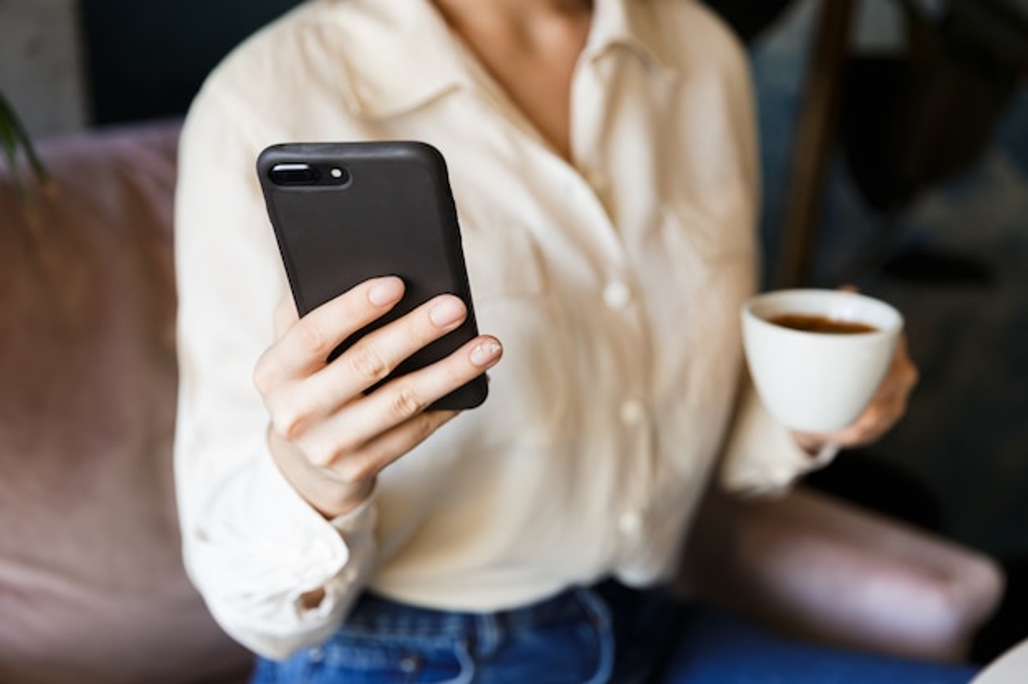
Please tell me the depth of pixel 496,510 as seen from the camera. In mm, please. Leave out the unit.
1115

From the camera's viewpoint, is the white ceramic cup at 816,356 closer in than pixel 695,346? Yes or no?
Yes.

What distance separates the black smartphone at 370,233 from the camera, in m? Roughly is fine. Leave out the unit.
0.88

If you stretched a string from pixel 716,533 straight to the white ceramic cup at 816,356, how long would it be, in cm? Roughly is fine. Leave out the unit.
48

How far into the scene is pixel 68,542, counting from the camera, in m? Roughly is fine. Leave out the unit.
1.23

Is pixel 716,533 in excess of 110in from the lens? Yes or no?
No.

